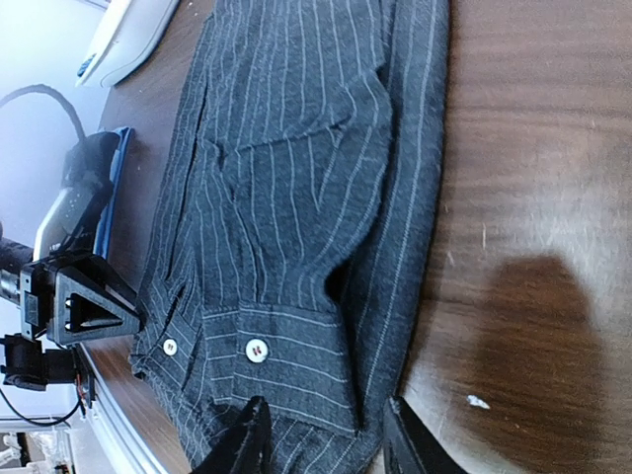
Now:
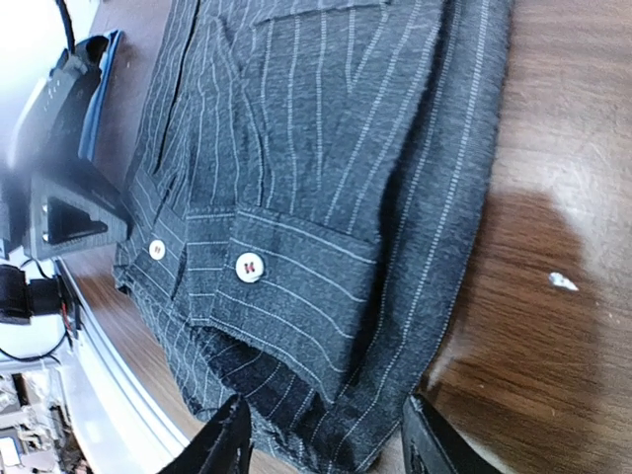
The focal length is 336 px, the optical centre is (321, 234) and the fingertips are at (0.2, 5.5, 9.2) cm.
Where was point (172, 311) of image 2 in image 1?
[182, 400]
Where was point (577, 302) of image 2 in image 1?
[489, 417]
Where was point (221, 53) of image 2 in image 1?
[214, 176]
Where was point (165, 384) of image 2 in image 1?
[176, 457]
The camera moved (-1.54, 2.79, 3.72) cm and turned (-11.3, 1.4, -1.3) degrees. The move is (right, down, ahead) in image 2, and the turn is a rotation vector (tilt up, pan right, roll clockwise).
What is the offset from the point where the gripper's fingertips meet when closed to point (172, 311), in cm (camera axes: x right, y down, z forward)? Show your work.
In image 1: (182, 400)
Lens distortion: too large to triangulate
Depth by eye ≈ 17.3 cm
Right of the camera ≈ -8.4 cm
Down from the camera ≈ 4.3 cm
Offset = (right, down, depth) − fingertips = (-8.4, 4.3, 17.3) − (0.2, 5.5, 9.2) = (-8.6, -1.2, 8.1) cm
Would closing now pinch that exact spot? no
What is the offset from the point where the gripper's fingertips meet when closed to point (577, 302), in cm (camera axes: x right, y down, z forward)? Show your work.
In image 1: (489, 417)
Lens distortion: too large to triangulate
Depth by eye ≈ 7.5 cm
Right of the camera ≈ 7.3 cm
Down from the camera ≈ 1.9 cm
Offset = (right, down, depth) − fingertips = (7.3, 1.9, 7.5) − (0.2, 5.5, 9.2) = (7.1, -3.6, -1.7) cm
Would closing now pinch that exact spot? no
